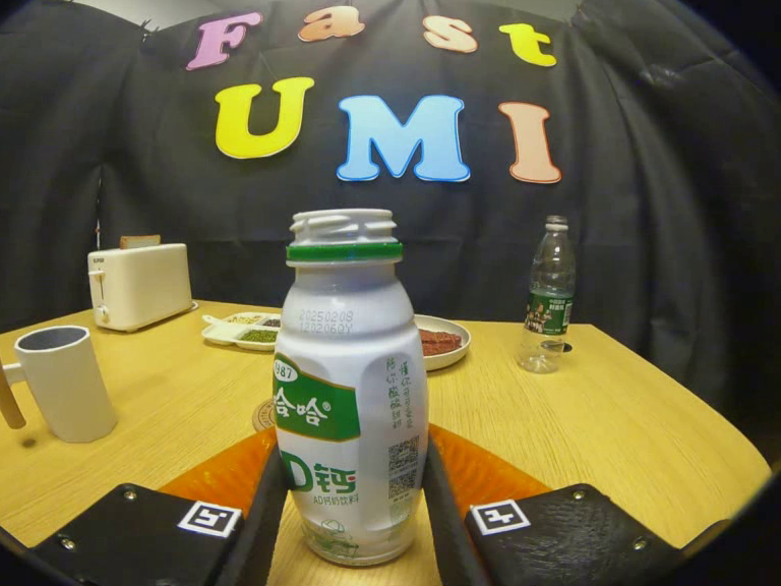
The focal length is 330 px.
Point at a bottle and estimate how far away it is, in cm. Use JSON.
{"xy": [348, 346], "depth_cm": 9.5}
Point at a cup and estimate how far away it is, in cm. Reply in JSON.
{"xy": [91, 422], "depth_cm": 19.3}
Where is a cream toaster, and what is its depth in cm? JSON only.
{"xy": [140, 292], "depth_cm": 52.9}
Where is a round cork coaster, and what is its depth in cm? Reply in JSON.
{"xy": [262, 417], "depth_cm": 28.8}
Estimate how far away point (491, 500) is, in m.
0.077
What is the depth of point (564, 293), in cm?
37.2
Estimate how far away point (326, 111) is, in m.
0.796
